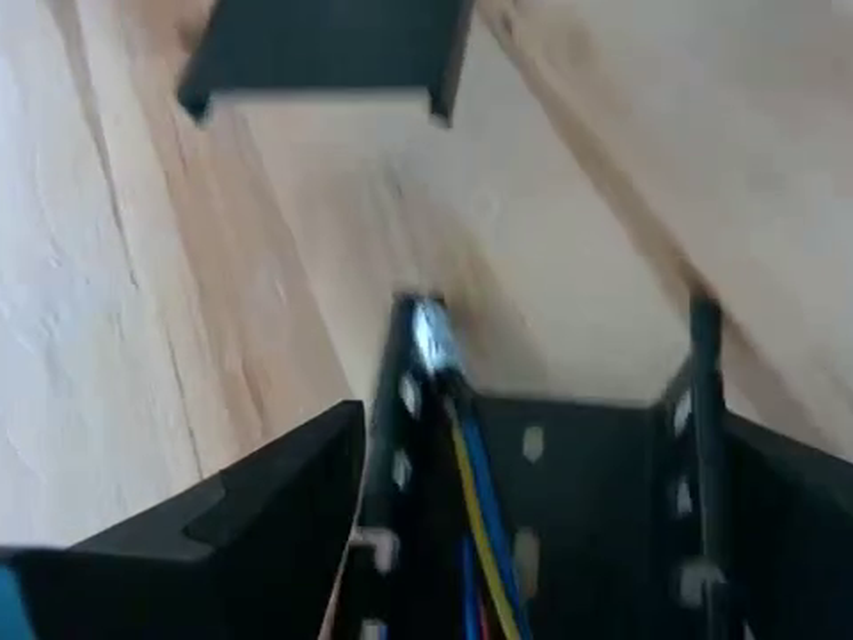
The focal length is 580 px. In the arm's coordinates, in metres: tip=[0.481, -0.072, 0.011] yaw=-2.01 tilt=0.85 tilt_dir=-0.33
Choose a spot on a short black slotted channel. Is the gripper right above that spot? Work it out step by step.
Short black slotted channel: at (534, 480)
Spot straight below the gripper: (523, 448)
Error right in the picture: about 0.002 m
Error up in the picture: about -0.007 m
Picture right, in the arm's axes = (cos(yaw), sin(yaw)) = (cos(-2.01), sin(-2.01)) = (-0.425, -0.905)
Picture up, in the arm's axes = (-sin(yaw), cos(yaw)) = (0.905, -0.425)
Move = error right * picture right + error up * picture up = 0.002 * (-0.425, -0.905) + (-0.007) * (0.905, -0.425) = (-0.007, 0.001) m
New position = tip + move = (0.481, -0.072) + (-0.007, 0.001) = (0.474, -0.071) m
Length of the move = sqrt((-0.007)^2 + 0.001^2) = 0.007 m
Lined up (within 0.02 m)? 0.007 < 0.02, so yes
